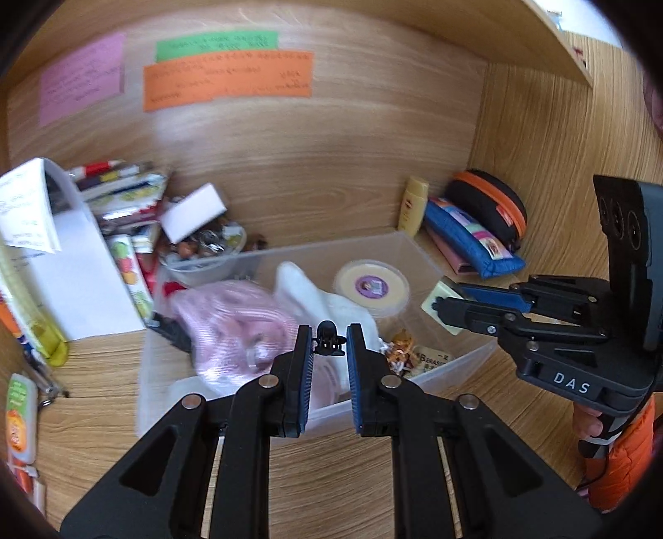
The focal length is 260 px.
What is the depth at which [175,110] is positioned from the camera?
0.704ft

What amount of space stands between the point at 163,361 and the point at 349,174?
1.091ft

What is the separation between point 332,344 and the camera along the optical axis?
0.381ft

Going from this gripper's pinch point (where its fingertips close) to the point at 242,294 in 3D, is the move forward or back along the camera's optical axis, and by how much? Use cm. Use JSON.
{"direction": "forward", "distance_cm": 4.1}

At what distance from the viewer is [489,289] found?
0.146m

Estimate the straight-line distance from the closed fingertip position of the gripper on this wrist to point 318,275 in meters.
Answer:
0.143

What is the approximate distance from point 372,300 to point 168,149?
0.955 feet

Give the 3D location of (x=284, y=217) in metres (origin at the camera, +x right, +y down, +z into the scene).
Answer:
(-0.070, -0.074, 0.361)

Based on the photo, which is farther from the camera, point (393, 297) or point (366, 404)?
point (393, 297)

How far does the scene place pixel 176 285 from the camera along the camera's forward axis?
0.646 ft

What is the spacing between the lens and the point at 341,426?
170 millimetres

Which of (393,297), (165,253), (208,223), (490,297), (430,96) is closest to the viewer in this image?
(490,297)

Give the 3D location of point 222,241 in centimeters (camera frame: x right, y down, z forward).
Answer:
(-12.3, -3.0, 26.8)

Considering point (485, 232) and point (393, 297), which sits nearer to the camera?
point (393, 297)

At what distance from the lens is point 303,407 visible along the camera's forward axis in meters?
0.070

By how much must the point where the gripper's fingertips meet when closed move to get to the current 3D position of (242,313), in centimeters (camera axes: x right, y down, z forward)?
(-5.6, -0.7, 2.0)

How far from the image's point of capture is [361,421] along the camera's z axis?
0.064m

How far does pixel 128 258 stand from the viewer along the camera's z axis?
189 mm

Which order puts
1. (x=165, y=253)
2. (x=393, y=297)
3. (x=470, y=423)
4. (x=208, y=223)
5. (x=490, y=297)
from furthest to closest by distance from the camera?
(x=208, y=223), (x=165, y=253), (x=393, y=297), (x=490, y=297), (x=470, y=423)

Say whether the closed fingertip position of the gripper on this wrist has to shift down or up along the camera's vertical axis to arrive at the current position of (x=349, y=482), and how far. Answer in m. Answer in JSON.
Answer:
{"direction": "down", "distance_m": 0.126}

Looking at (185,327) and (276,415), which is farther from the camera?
(185,327)

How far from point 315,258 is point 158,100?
10.60 inches

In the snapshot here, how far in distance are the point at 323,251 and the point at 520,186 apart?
0.351 meters

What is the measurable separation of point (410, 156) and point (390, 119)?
0.076 meters

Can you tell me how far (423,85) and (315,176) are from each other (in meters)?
0.229

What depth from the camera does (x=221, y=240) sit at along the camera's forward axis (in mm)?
269

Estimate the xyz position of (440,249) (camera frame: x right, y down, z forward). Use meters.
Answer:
(0.179, -0.031, 0.393)
